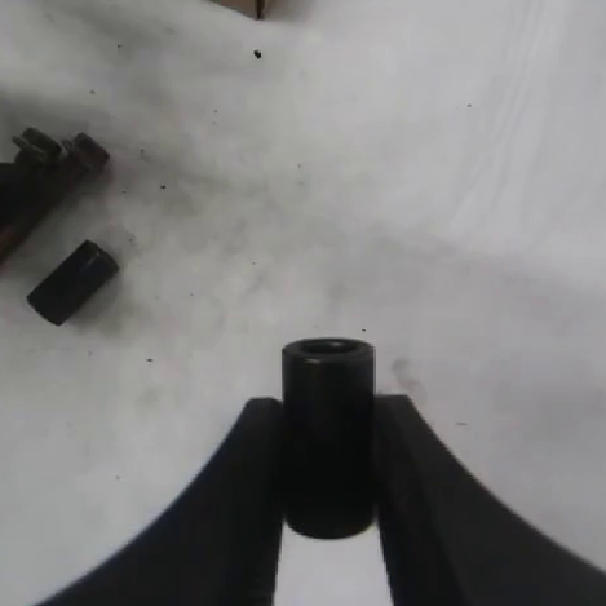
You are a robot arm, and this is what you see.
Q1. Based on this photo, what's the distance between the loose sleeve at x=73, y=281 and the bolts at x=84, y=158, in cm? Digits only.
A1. 5.1

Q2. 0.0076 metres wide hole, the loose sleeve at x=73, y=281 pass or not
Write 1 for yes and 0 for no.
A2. 0

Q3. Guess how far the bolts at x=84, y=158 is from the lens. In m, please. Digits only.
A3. 0.263

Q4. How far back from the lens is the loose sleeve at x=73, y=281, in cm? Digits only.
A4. 25.7

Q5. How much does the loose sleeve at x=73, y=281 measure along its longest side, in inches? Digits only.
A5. 1.4

